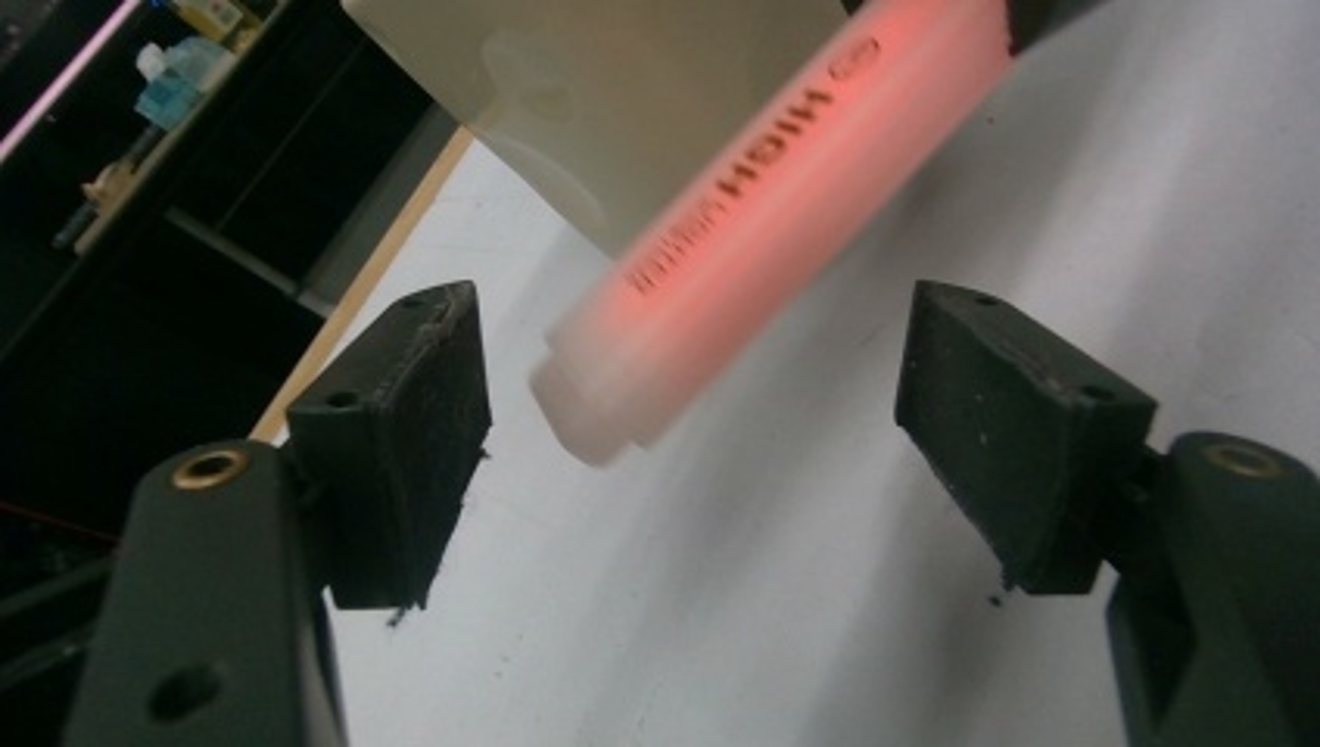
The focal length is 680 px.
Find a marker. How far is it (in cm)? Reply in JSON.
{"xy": [823, 157], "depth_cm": 8.8}
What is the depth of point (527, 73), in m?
0.130
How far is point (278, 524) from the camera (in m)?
0.064
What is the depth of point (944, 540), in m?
0.121
